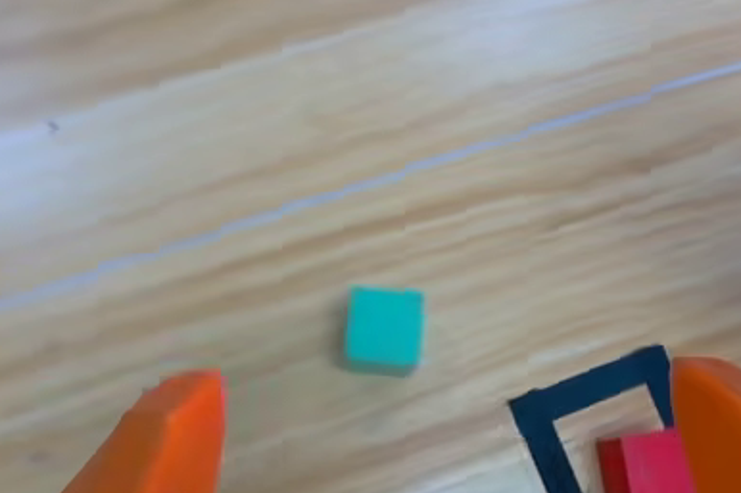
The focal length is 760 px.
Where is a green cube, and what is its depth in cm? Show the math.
Pixel: (386, 317)
Endpoints: (381, 374), (387, 289)
Span in pixels = sqrt((387 - 381)^2 + (374 - 289)^2) = 85 px
Actual span ≈ 4.5 cm
Depth = focal length * actual span / span in pixels = 760 * 4.5 / 85 = 40.2 cm
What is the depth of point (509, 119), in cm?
47.8
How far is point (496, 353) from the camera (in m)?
0.446
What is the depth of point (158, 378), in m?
0.427
